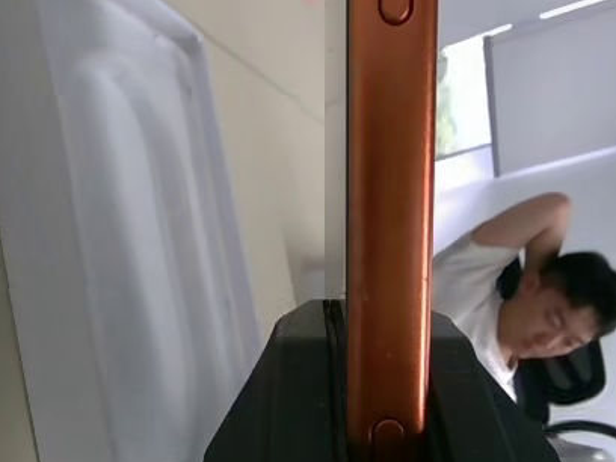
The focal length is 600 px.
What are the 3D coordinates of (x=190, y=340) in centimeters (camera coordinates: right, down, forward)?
(-4.4, 4.2, 22.4)

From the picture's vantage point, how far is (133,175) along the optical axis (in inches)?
8.59

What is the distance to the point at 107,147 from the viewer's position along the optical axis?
207mm

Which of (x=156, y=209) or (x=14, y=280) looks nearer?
(x=14, y=280)

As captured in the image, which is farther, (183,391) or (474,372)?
(183,391)

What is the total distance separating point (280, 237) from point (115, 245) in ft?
0.574

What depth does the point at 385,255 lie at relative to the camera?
0.062 m

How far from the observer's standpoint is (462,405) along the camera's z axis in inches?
2.62

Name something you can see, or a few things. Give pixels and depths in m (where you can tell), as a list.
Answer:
- phone (393, 129): 0.064 m
- background person (529, 301)

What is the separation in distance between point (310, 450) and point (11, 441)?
107mm

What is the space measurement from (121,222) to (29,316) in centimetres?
5.8

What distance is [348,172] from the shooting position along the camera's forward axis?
65 mm

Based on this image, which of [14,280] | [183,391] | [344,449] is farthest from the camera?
[183,391]

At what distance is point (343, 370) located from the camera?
71 millimetres

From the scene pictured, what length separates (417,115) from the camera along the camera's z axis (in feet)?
0.210

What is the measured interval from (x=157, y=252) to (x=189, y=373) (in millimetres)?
46

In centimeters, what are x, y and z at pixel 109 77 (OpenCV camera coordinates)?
(-7.3, -5.6, 22.0)

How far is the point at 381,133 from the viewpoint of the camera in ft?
0.209
